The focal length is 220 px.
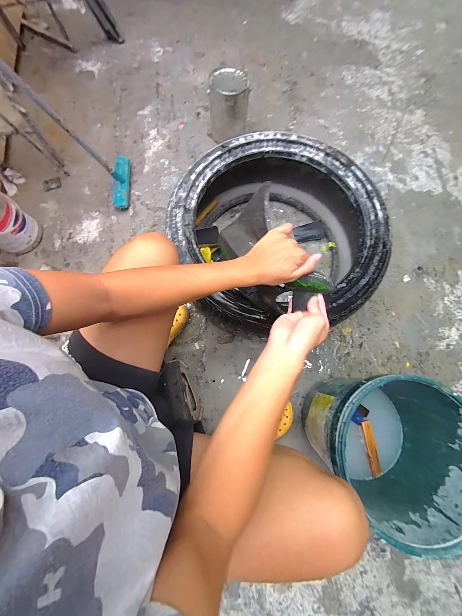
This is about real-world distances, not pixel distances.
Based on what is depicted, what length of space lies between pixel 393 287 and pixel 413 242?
242 millimetres

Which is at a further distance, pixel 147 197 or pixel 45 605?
pixel 147 197

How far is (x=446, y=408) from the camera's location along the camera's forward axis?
49.6cm

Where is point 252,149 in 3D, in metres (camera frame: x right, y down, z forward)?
(0.069, -0.520, 0.715)

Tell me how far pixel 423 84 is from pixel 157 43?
1457 millimetres

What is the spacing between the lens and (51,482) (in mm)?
157

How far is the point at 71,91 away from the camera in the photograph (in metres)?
1.12

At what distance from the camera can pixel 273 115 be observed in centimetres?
109.0

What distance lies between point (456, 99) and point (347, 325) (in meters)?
1.38

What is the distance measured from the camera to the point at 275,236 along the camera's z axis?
0.36 m

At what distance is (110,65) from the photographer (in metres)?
1.16

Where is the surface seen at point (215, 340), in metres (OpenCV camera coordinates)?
(-0.058, 0.120, 0.798)

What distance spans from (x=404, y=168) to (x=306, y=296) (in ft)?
3.65

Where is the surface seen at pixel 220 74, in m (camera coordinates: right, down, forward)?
(-0.042, -0.945, 0.884)

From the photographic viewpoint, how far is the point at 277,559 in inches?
10.98

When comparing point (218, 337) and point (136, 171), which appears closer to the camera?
point (218, 337)

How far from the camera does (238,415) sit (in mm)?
282

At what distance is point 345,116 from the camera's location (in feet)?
3.56

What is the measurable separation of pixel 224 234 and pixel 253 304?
181 millimetres

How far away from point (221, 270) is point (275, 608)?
0.95 m

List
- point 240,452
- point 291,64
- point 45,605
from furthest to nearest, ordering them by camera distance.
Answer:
point 291,64 > point 240,452 > point 45,605

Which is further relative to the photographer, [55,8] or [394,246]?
[55,8]

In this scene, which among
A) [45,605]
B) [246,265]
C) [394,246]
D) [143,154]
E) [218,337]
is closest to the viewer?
[45,605]
